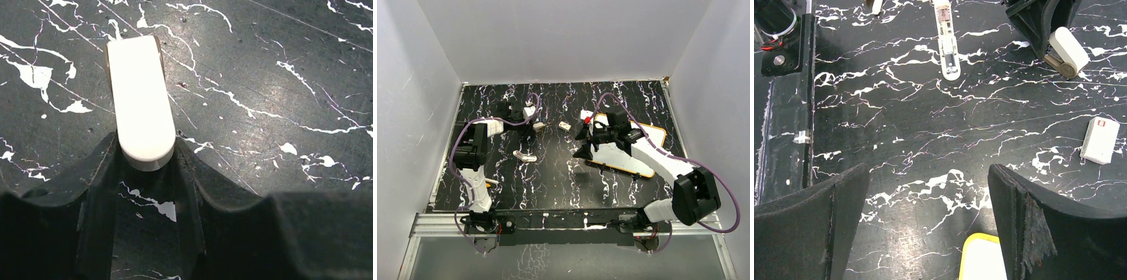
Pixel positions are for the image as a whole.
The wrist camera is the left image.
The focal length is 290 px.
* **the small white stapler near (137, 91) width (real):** 2.2 cm
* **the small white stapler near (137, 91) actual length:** 5.8 cm
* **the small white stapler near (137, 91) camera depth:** 11.7 cm
